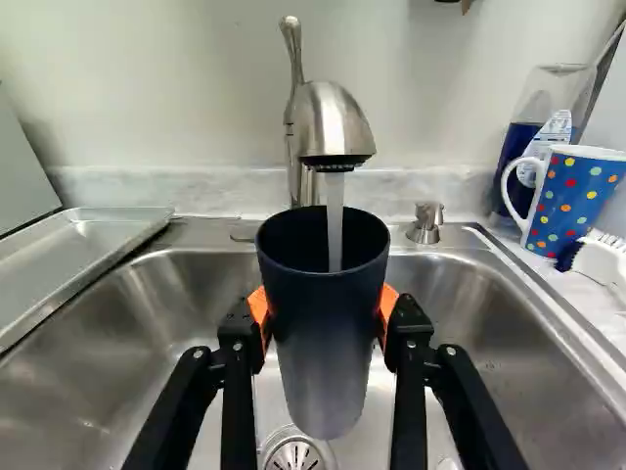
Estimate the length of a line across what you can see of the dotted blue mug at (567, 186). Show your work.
Physical size: about 12.0 cm
Edges: (552, 146), (586, 232)
Size in pixels = sqrt((586 - 552)^2 + (232 - 146)^2) = 92 px
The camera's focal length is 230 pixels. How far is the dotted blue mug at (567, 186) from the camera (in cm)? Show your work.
Depth = focal length * physical size / size in pixels = 230 * 12.0 / 92 = 30.0 cm
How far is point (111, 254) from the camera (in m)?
0.310
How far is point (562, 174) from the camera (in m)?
0.286
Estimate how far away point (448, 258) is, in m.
0.345
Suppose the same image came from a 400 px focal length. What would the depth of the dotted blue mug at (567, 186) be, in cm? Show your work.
Depth = focal length * physical size / size in pixels = 400 * 12.0 / 92 = 52.2 cm
